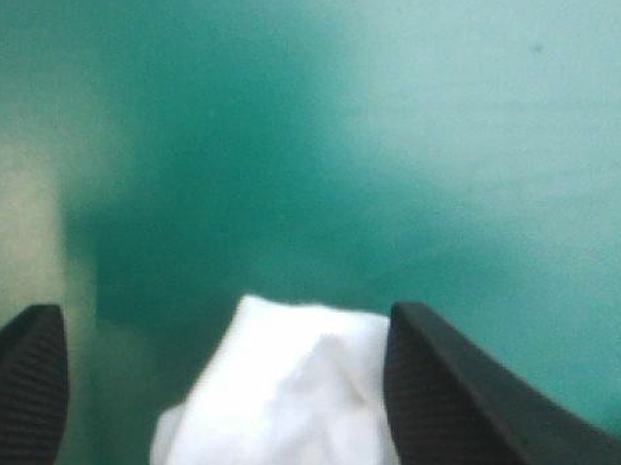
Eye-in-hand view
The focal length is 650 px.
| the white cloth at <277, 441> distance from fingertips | 2 cm. |
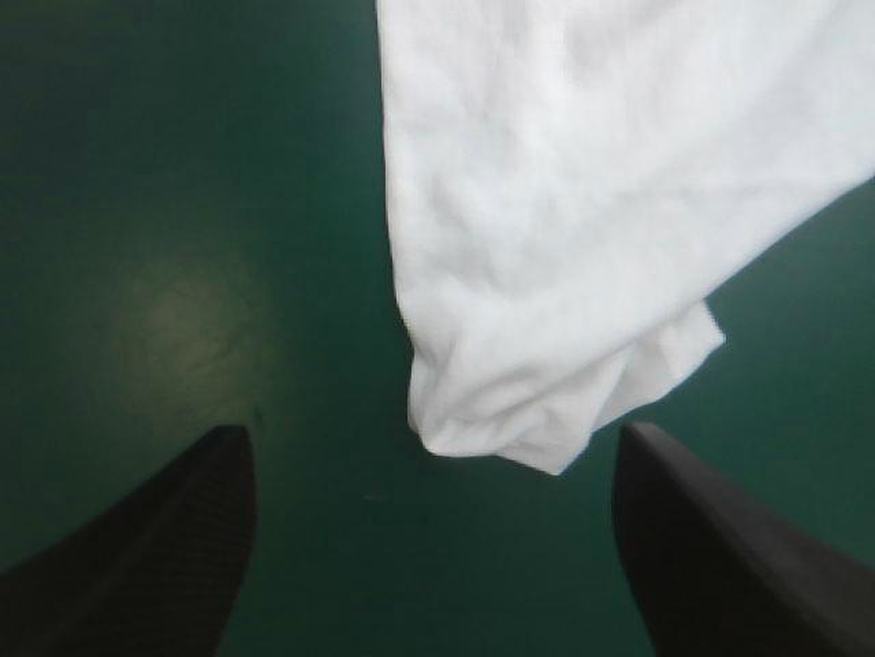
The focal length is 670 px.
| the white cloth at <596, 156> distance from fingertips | 13 cm. |
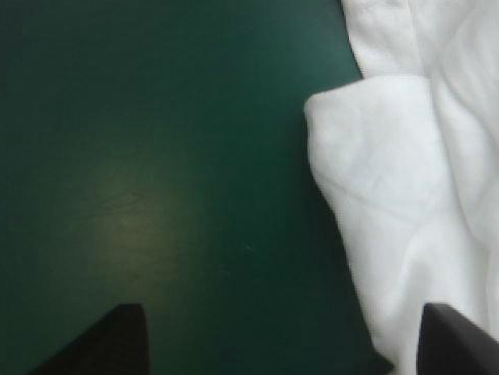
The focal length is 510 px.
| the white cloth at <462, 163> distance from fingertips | 8 cm. |
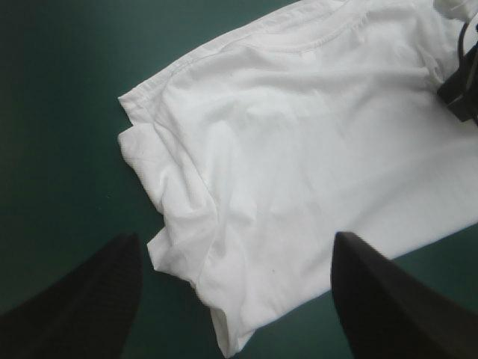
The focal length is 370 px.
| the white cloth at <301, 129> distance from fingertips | 29 cm. |
